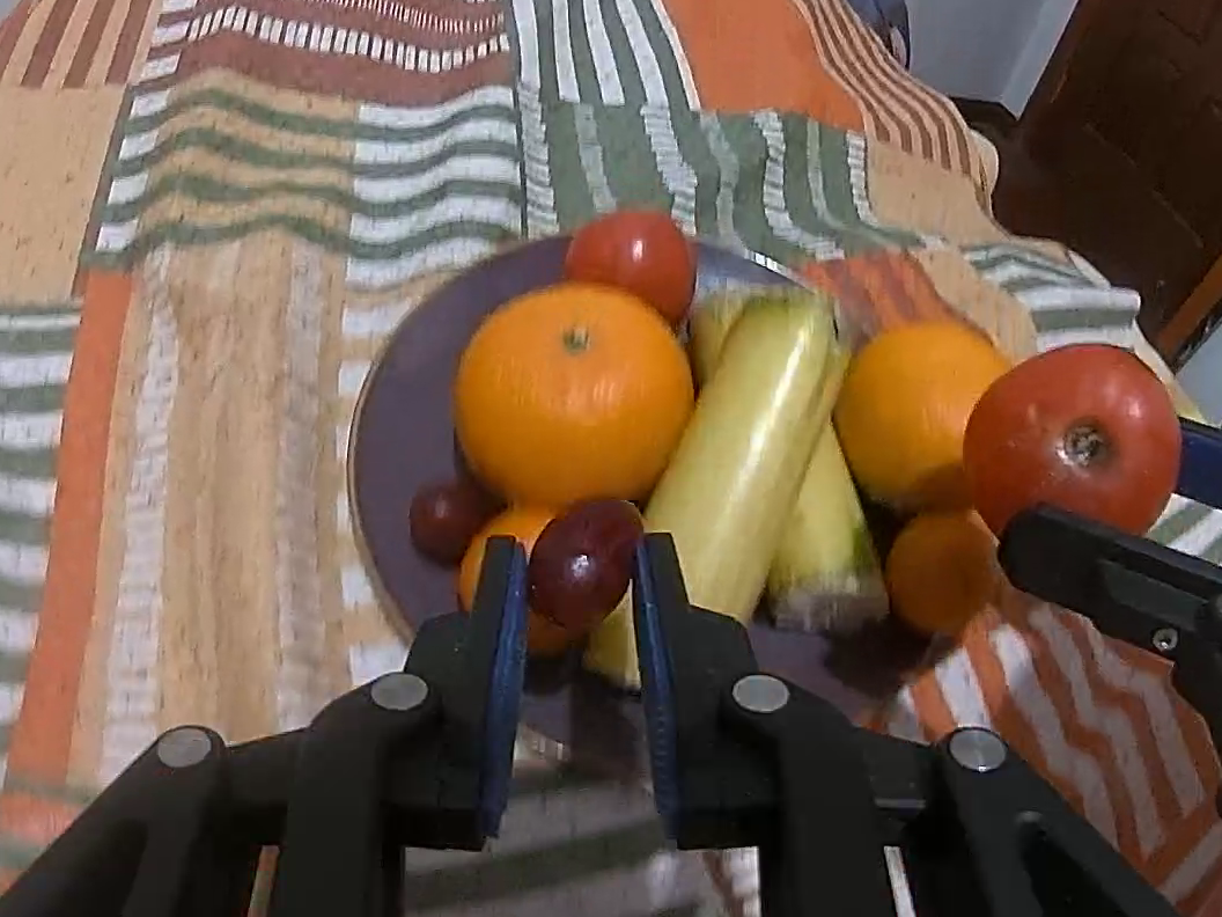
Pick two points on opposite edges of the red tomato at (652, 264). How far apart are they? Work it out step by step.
Physical span ≈ 4.1 cm
Edges: (579, 229), (695, 285)
Span in pixels = √((695 - 579)² + (285 - 229)²) = 129 px
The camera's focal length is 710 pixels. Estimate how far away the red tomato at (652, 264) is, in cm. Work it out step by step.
Distance from the camera = focal length × physical span / span in pixels = 710 × 4.1 / 129 = 22.6 cm
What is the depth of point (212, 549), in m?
0.174
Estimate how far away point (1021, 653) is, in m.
0.189
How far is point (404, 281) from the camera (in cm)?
25.4
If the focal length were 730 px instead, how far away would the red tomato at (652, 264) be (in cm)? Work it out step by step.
Distance from the camera = focal length × physical span / span in pixels = 730 × 4.1 / 129 = 23.2 cm
